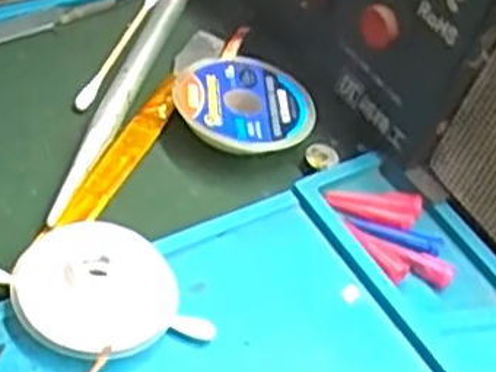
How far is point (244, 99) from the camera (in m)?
0.285
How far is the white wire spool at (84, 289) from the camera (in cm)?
24.6
